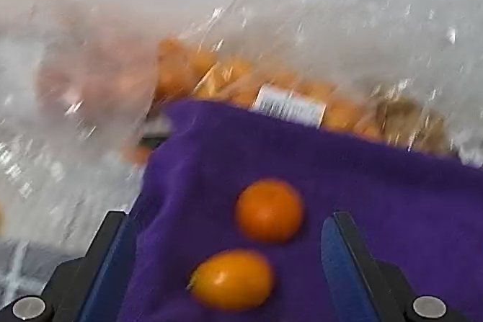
> Looking at the large orange at [269, 208], how wide is it?
1) 1.6 inches
2) 0.8 inches
1
> what depth is the large orange at [269, 208] at
1) 17.9 inches
2) 10.3 inches
3) 31.2 inches
2
